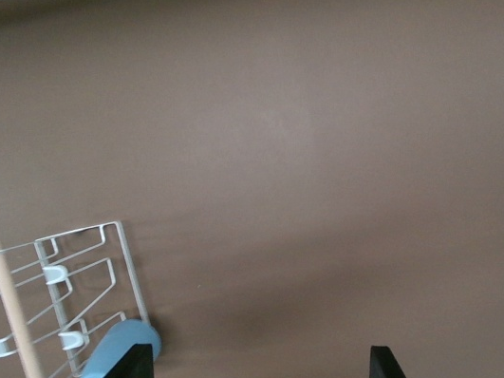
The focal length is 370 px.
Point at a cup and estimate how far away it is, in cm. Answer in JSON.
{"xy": [113, 349], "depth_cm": 47.9}
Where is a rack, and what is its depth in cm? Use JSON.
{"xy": [85, 265], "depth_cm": 56.4}
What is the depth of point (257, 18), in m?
0.52
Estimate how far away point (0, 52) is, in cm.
52.6
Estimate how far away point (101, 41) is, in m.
0.53
